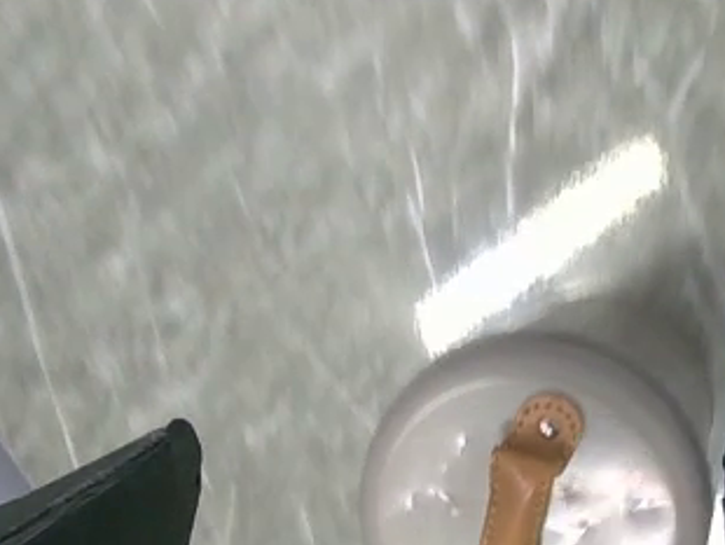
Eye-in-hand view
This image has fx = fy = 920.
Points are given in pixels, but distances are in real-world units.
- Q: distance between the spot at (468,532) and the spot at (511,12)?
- about 24.7 cm
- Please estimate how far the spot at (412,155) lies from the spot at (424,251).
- about 4.5 cm
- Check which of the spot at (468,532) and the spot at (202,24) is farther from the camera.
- the spot at (202,24)
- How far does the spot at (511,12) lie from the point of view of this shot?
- about 41.5 cm
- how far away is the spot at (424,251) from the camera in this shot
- about 43.9 cm
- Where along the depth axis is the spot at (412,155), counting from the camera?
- about 43.8 cm
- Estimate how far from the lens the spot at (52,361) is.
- about 52.5 cm
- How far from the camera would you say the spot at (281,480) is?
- about 47.8 cm
